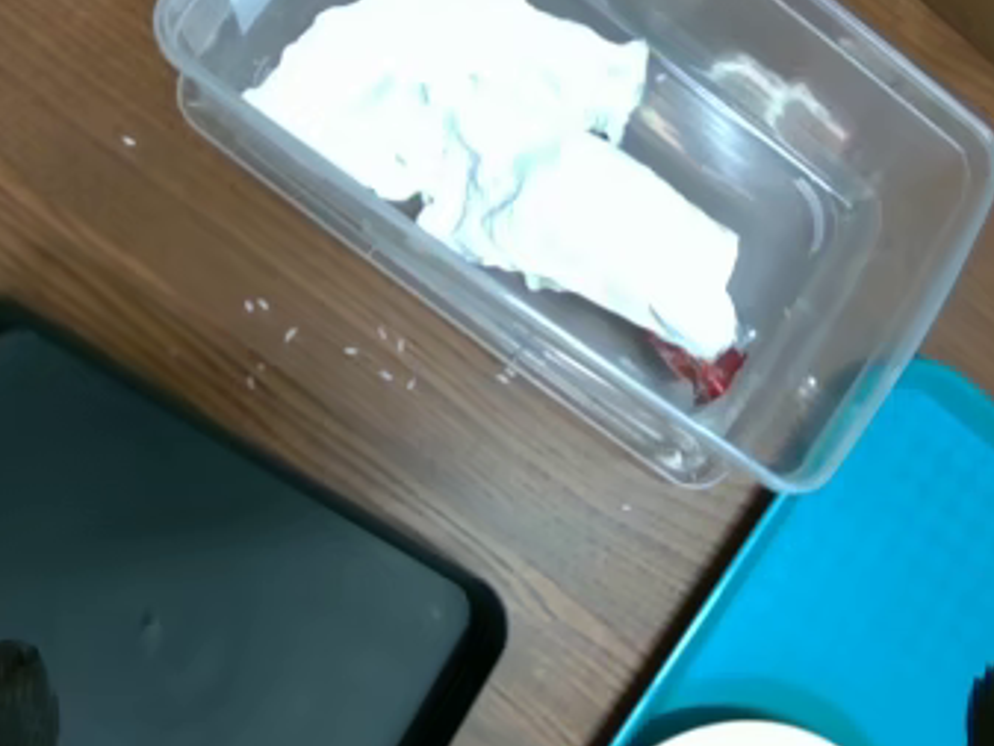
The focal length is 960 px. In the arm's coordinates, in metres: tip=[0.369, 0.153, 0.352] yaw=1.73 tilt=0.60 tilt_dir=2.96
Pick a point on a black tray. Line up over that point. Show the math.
Black tray: at (36, 511)
Going straight down, the gripper lands at: (344, 505)
Offset right in the picture ≈ -0.131 m
Offset up in the picture ≈ -0.003 m
Picture right, in the arm's axes = (cos(yaw), sin(yaw)) = (cos(1.73), sin(1.73)) = (-0.159, 0.987)
Picture up, in the arm's axes = (-sin(yaw), cos(yaw)) = (-0.987, -0.159)
Move = offset right × picture right + offset up × picture up = -0.131 × (-0.159, 0.987) + (-0.003) × (-0.987, -0.159) = (0.024, -0.129) m
New position = tip + move = (0.369, 0.153) + (0.024, -0.129) = (0.393, 0.024) m
Length of the move = √(0.024² + (-0.129)²) = 0.131 m
Already lined up (within 0.02 m)? 0.131 ≥ 0.02, so no
